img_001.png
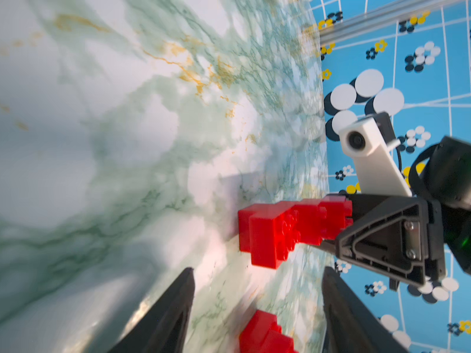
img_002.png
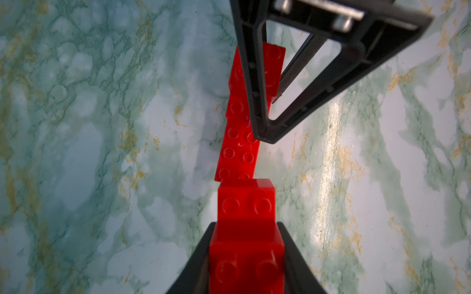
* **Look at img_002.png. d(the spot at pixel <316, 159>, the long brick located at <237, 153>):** 0.096 m
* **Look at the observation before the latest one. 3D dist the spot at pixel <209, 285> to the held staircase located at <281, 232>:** 0.057 m
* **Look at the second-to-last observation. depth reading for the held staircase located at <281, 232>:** 0.136 m
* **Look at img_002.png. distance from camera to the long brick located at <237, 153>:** 0.138 m
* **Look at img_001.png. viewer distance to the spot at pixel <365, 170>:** 0.203 m
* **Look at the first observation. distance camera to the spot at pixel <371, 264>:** 0.147 m
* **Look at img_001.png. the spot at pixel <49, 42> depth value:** 0.069 m
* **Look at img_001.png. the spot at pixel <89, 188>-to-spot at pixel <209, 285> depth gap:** 0.054 m
